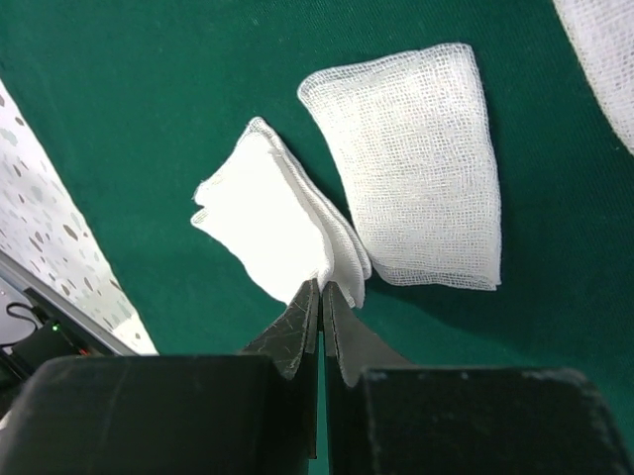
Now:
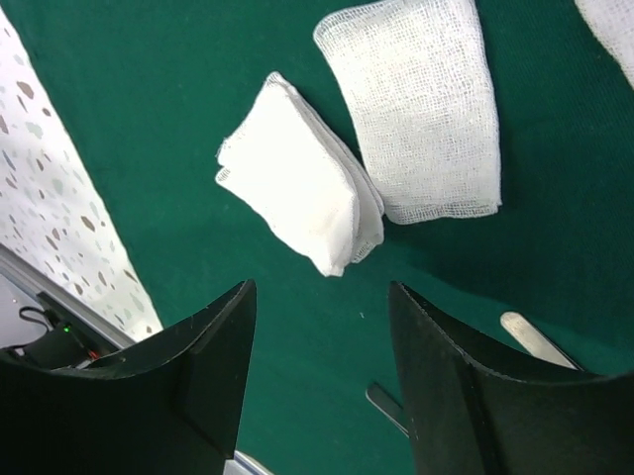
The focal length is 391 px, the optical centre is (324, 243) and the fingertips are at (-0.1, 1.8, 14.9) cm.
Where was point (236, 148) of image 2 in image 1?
[215, 191]
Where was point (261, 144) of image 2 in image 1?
[242, 192]
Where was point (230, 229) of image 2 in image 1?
[214, 260]
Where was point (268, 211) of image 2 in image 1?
[247, 255]
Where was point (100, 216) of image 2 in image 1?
[82, 227]
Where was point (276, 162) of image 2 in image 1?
[259, 212]
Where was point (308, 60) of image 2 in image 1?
[293, 108]
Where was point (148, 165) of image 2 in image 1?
[127, 188]
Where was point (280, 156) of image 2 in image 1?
[263, 206]
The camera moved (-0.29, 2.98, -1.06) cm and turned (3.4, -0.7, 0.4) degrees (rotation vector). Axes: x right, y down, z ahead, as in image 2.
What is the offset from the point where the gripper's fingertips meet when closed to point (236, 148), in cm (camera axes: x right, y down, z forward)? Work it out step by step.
Match in image 1: (215, 191)
Lens distortion: small
Corrected for the turn = (215, 191) rotated by (-3.4, 0.7, -0.4) degrees = (220, 215)
Disparity in y = 215 - 148 = 67 px
Pixels from centre = 215 - 243 = -28 px
Depth = (focal length * move down - pixels from centre * move ahead) / disparity = (391 * 2.98 - (-28) * (-1.06)) / 67 = (1165.18 - 29.68) / 67 = 1135.5 / 67 = 16.9 cm
Right of the camera = (x - centre x) * depth / focal length = (236 - 324) * 16.9 / 391 = -3.8 cm
Down from the camera = (y - centre y) * depth / focal length = (148 - 243) * 16.9 / 391 = -4.1 cm
From the fingertips = (right, down, depth) - fingertips = (-3.8, -4.1, 16.9) - (-0.1, 1.8, 14.9) = (-3.7, -5.9, 2.0) cm
Between the fingers? no
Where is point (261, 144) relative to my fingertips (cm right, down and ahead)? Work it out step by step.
Match in image 1: (242, 192)
Lens distortion: small
Corrected for the turn = (242, 192) rotated by (-3.4, 0.7, -0.4) degrees = (247, 216)
Disparity in y = 216 - 144 = 72 px
Pixels from centre = 216 - 243 = -27 px
Depth = (focal length * move down - pixels from centre * move ahead) / disparity = (391 * 2.98 - (-27) * (-1.06)) / 72 = (1165.18 - 28.62) / 72 = 1136.56 / 72 = 15.8 cm
Right of the camera = (x - centre x) * depth / focal length = (261 - 324) * 15.8 / 391 = -2.5 cm
Down from the camera = (y - centre y) * depth / focal length = (144 - 243) * 15.8 / 391 = -4.0 cm
From the fingertips = (right, down, depth) - fingertips = (-2.5, -4.0, 15.8) - (-0.1, 1.8, 14.9) = (-2.4, -5.8, 0.9) cm
Between the fingers? no
